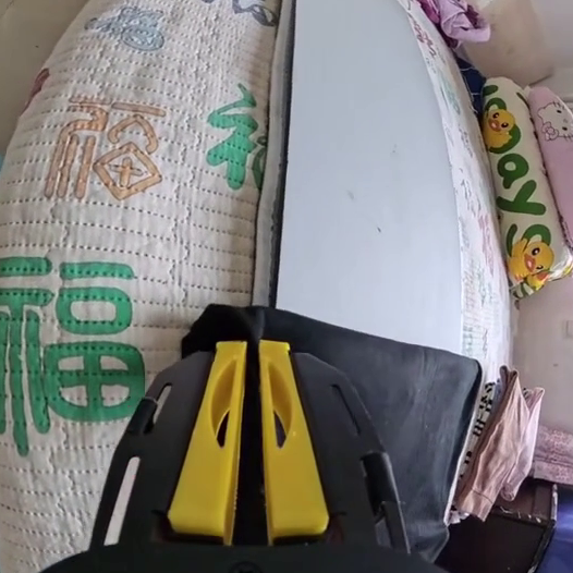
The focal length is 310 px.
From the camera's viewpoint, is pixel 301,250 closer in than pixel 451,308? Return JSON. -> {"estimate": true}
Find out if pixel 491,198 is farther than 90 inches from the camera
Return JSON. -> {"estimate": false}
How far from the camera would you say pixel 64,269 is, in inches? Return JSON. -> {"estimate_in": 5.9}
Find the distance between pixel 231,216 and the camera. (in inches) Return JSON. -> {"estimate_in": 9.1}
